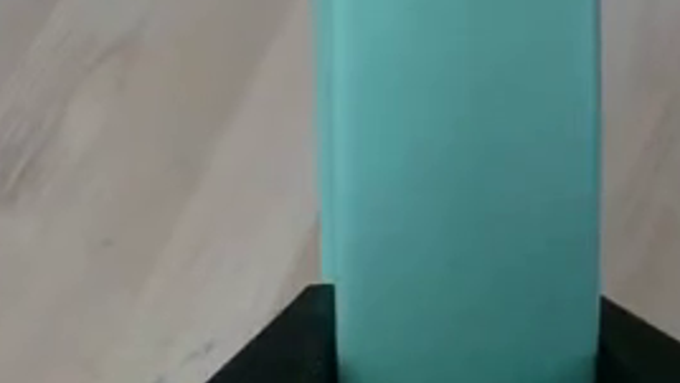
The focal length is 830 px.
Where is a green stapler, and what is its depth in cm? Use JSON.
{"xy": [457, 87], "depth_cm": 8.1}
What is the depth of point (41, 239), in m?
0.305
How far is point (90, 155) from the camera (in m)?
0.311
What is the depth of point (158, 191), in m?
0.302
